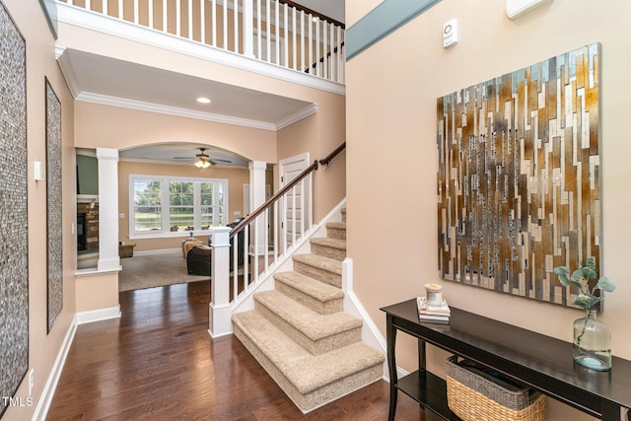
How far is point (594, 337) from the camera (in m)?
1.15
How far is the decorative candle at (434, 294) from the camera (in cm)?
169.3
